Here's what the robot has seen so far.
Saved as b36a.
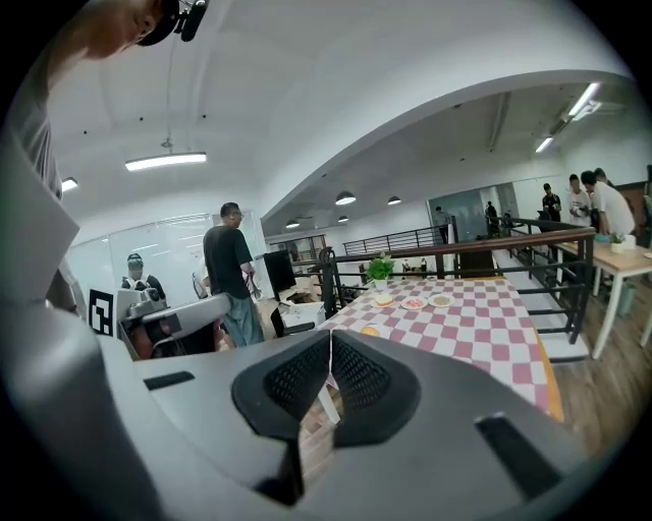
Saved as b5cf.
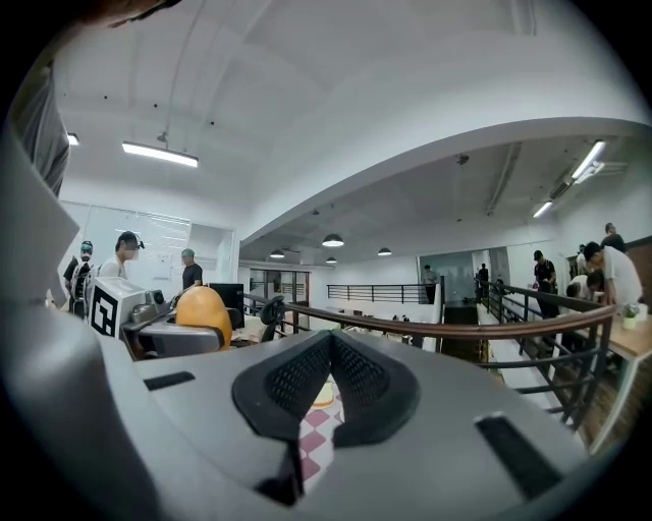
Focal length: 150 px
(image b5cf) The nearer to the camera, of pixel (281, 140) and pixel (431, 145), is pixel (431, 145).
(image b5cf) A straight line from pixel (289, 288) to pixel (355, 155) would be 24.7 ft long.
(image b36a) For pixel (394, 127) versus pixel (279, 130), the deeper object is pixel (279, 130).
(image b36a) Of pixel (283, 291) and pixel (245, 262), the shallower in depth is pixel (245, 262).
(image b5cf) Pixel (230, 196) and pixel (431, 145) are 12.3 ft apart.
